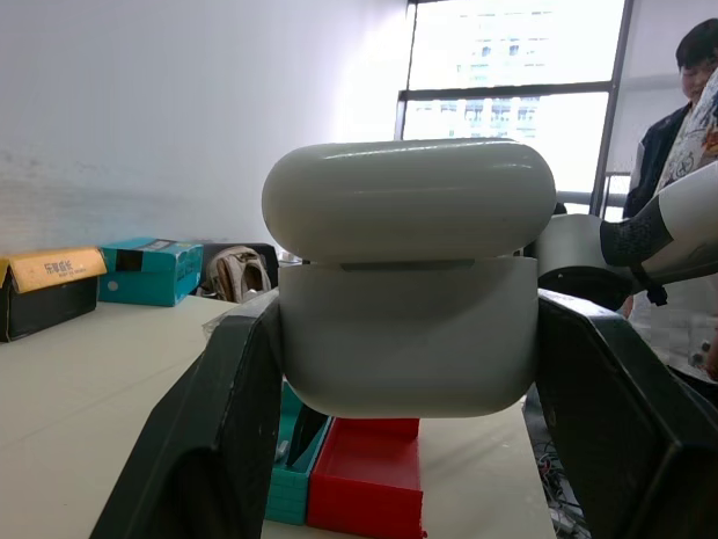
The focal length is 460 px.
Prompt: Which sits in front relative to the camera, the case at pixel (405, 283) or the spot at pixel (181, 306)?
Response: case at pixel (405, 283)

Prompt: Which is the far one, the spot at pixel (370, 402) or the spot at pixel (166, 298)?
Response: spot at pixel (166, 298)

Prompt: Between the spot at pixel (308, 348) and the spot at pixel (19, 159), which is further from where the shot was taken?
Response: spot at pixel (19, 159)

